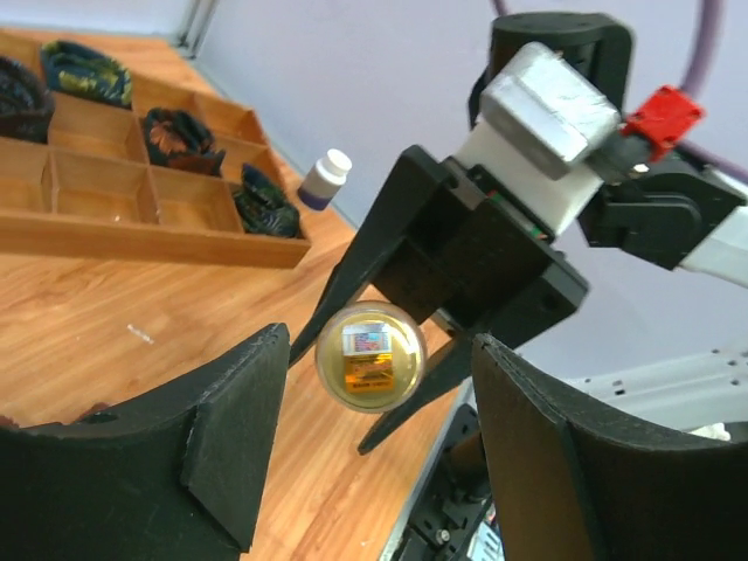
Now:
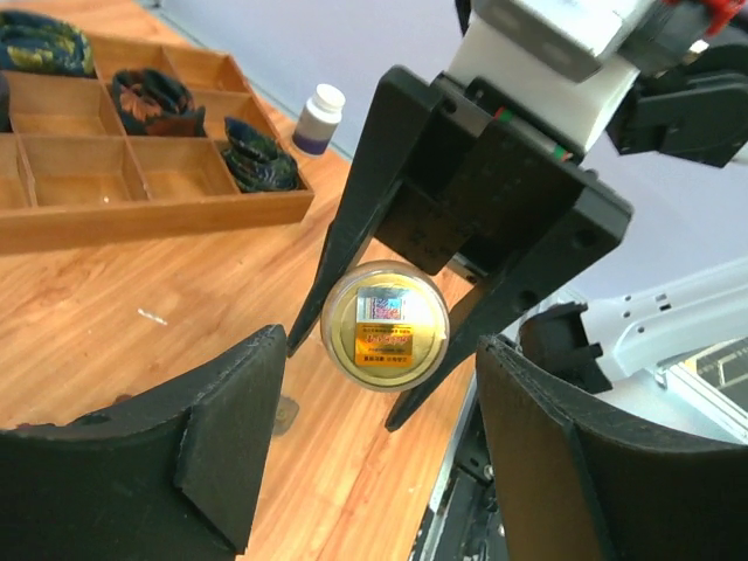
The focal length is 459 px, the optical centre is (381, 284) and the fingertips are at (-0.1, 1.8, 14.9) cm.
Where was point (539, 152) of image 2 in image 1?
[520, 229]
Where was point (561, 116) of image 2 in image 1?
[540, 204]
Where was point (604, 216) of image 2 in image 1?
[566, 287]
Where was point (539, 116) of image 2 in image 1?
[523, 201]
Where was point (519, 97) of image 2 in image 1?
[509, 184]
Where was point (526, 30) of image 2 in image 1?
[519, 136]
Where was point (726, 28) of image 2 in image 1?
[671, 160]
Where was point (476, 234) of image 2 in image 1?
[460, 291]
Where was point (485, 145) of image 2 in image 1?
[477, 217]
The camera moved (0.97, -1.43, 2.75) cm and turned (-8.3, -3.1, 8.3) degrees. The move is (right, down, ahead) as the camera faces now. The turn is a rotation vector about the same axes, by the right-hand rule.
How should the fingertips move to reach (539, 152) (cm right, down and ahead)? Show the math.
In image 1: (520, 229)
Lens distortion: small
With the camera's turn undone = (520, 229) rotated by (8.3, 3.1, -8.3) degrees = (538, 136)
Disparity in y = 136 - 152 = -16 px
Pixels from centre = 136 - 284 = -148 px
Depth = (focal length × move down - pixels from centre × move ahead) / disparity = (459 × (-1.43) - (-148) × 2.75) / (-16) = (-656.37 - (-407)) / (-16) = -249.37 / (-16) = 15.6 cm
Right of the camera = (x - centre x) × depth / focal length = (539 - 381) × 15.6 / 459 = 5.4 cm
Down from the camera = (y - centre y) × depth / focal length = (152 - 284) × 15.6 / 459 = -4.5 cm
Offset = (right, down, depth) - fingertips = (5.4, -4.5, 15.6) - (-0.1, 1.8, 14.9) = (5.5, -6.3, 0.7) cm
If I closed now, would that point be between the fingertips? no
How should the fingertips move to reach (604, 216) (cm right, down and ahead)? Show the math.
In image 1: (566, 287)
Lens distortion: small
With the camera's turn undone = (566, 287) rotated by (8.3, 3.1, -8.3) degrees = (592, 190)
Disparity in y = 190 - 216 = -26 px
Pixels from centre = 190 - 284 = -94 px
Depth = (focal length × move down - pixels from centre × move ahead) / disparity = (459 × (-1.43) - (-94) × 2.75) / (-26) = (-656.37 - (-258.5)) / (-26) = -397.87 / (-26) = 15.3 cm
Right of the camera = (x - centre x) × depth / focal length = (604 - 381) × 15.3 / 459 = 7.4 cm
Down from the camera = (y - centre y) × depth / focal length = (216 - 284) × 15.3 / 459 = -2.3 cm
Offset = (right, down, depth) - fingertips = (7.4, -2.3, 15.3) - (-0.1, 1.8, 14.9) = (7.5, -4.1, 0.4) cm
If I closed now, would that point be between the fingertips? no
